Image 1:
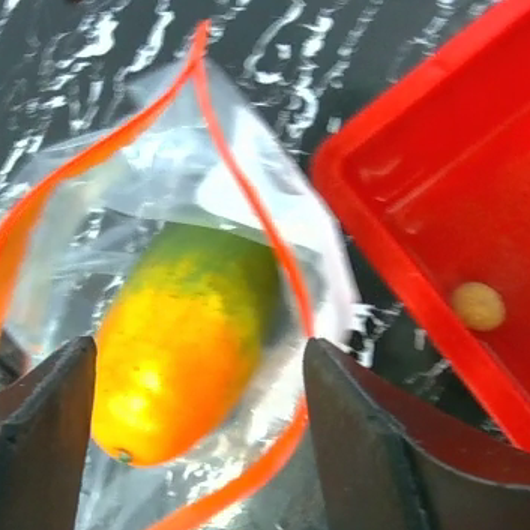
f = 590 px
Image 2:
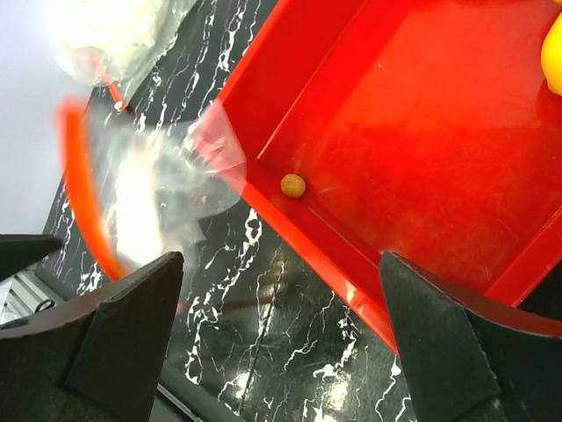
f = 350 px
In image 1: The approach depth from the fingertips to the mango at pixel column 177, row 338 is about 2.0 inches.
